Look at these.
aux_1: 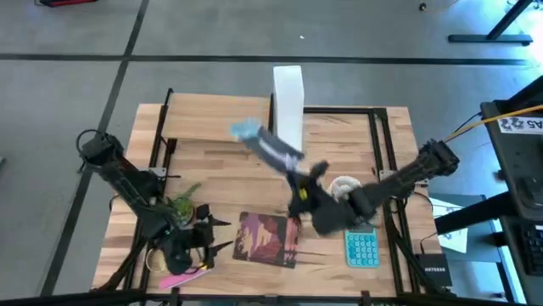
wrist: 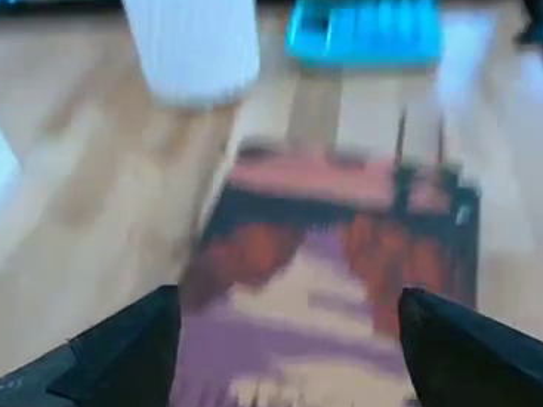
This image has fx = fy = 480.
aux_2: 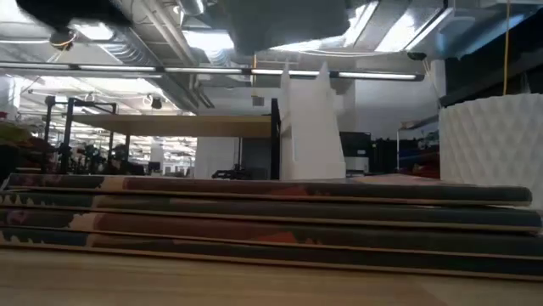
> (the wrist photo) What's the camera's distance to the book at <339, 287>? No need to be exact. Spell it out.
Three hundred millimetres
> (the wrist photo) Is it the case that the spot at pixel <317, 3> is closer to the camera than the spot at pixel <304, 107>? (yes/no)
No
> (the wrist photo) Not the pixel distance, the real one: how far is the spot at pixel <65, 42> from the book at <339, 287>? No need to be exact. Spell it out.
Five hundred thirty-five millimetres
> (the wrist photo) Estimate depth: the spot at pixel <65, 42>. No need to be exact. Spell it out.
Six hundred thirty-six millimetres
